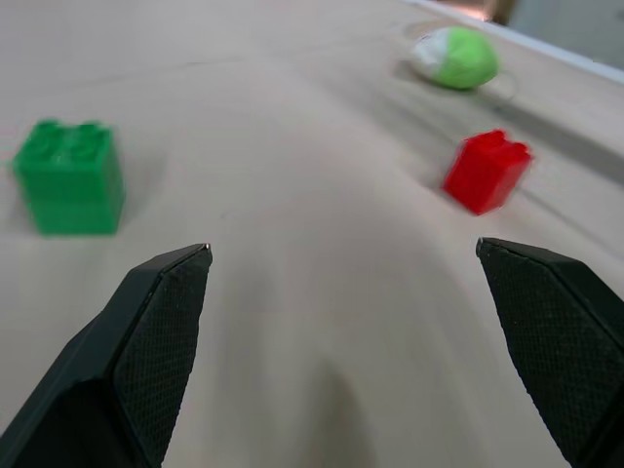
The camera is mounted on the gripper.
Q1. Which side is the green cube near (65, 166) on compared to the red cube near (488, 168) in the image, right or left?
A: right B: left
A1. B

Q2. Is the width of the red cube near (488, 168) shorter than 6.4 cm?
A: No B: Yes
A2. B

Q3. Depth relative to the camera, the green cube near (65, 166) vs the red cube near (488, 168): closer or farther?
A: farther B: closer
A3. B

